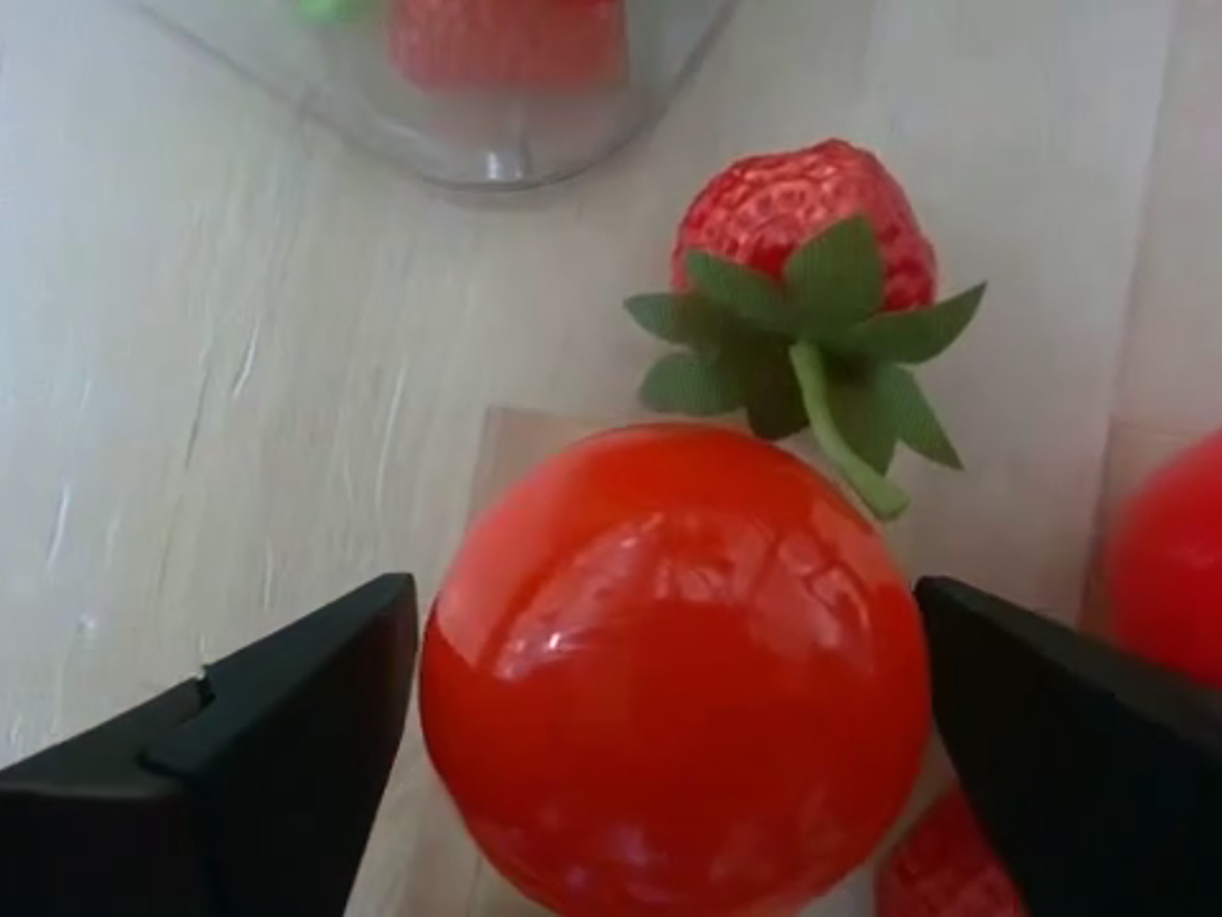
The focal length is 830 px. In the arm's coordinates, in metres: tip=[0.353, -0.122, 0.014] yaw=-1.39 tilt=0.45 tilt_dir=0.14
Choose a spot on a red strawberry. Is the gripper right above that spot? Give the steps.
Red strawberry: at (469, 42)
Going straight down, the gripper lands at: (668, 609)
Offset right in the picture ≈ -0.024 m
Offset up in the picture ≈ 0.065 m
Picture right, in the arm's axes = (cos(yaw), sin(yaw)) = (cos(-1.39), sin(-1.39)) = (0.180, -0.984)
Picture up, in the arm's axes = (-sin(yaw), cos(yaw)) = (0.984, 0.180)
Move = offset right × picture right + offset up × picture up = -0.024 × (0.180, -0.984) + 0.065 × (0.984, 0.180) = (0.060, 0.035) m
Goal = tip + move = (0.353, -0.122) + (0.060, 0.035) = (0.413, -0.087) m
Distance to move = √(0.060² + 0.035²) = 0.069 m
Lined up (within 0.02 m)? 0.069 ≥ 0.02, so no
